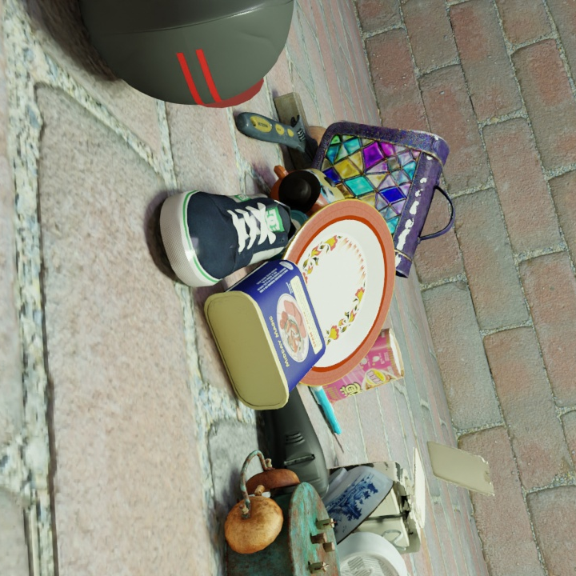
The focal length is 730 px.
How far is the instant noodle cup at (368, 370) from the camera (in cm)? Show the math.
Opposite edges: (323, 388), (402, 359)
Physical size parallel to the image plane: about 11.4 cm
Apparent size = sqrt((402 - 323)^2 + (388 - 359)^2) = 84 px
Distance = focal length * physical size / apparent size = 730 * 11.4 / 84 = 99.1 cm
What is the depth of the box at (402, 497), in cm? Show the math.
Opposite edges: (346, 534), (493, 492)
Physical size parallel to the image plane: about 18.2 cm
Apparent size = sqrt((493 - 346)^2 + (534 - 492)^2) = 153 px
Distance = focal length * physical size / apparent size = 730 * 18.2 / 153 = 86.8 cm
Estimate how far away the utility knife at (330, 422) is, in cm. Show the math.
Opposite edges: (310, 386), (343, 451)
Physical size parallel to the image plane: about 9.6 cm
Apparent size = sqrt((343 - 310)^2 + (451 - 386)^2) = 73 px
Distance = focal length * physical size / apparent size = 730 * 9.6 / 73 = 96.0 cm
